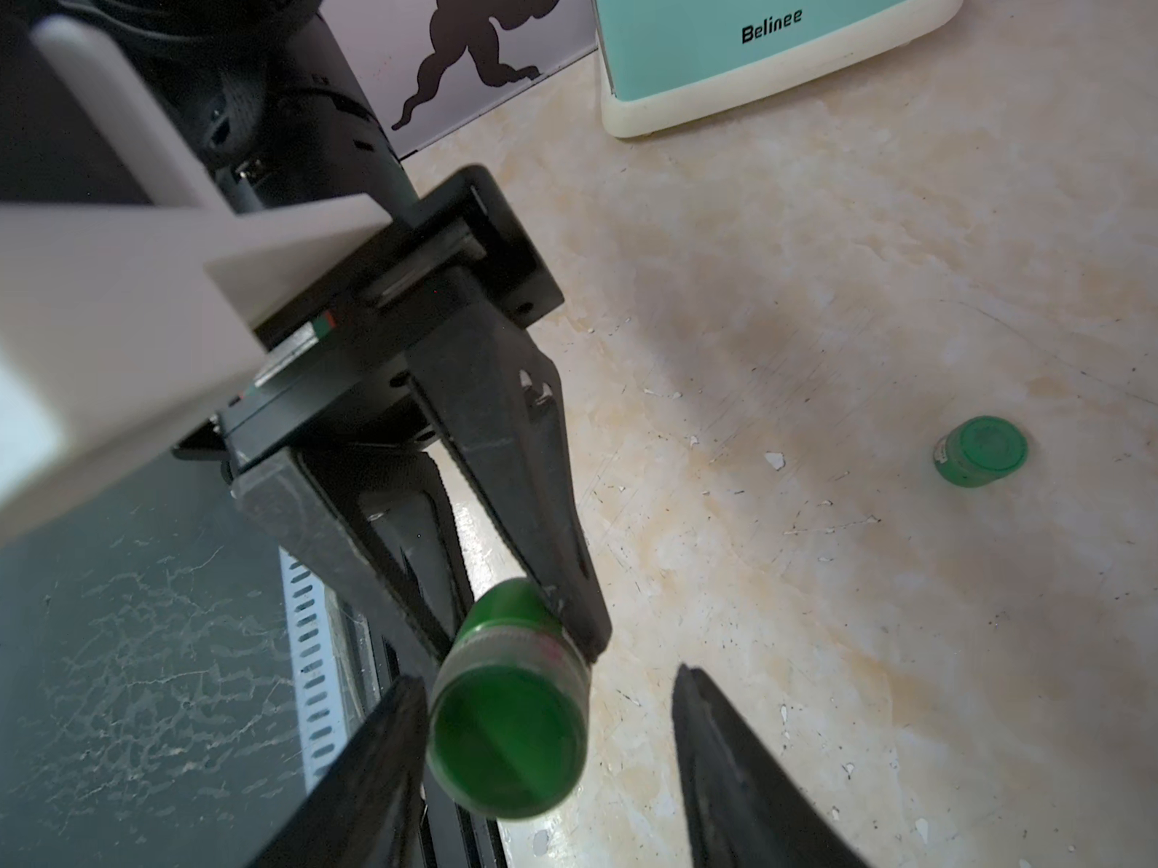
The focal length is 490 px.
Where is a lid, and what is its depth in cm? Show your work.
Location: (993, 444)
Edges: (983, 469), (1002, 419)
Size in the image = √((1002 − 983)² + (469 − 419)²) = 53 px
True size ≈ 3.0 cm
Depth = focal length × true size ÷ size in the image = 490 × 3.0 ÷ 53 = 27.7 cm
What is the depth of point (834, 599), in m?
0.306
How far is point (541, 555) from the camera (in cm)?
10.8
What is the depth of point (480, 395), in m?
0.102
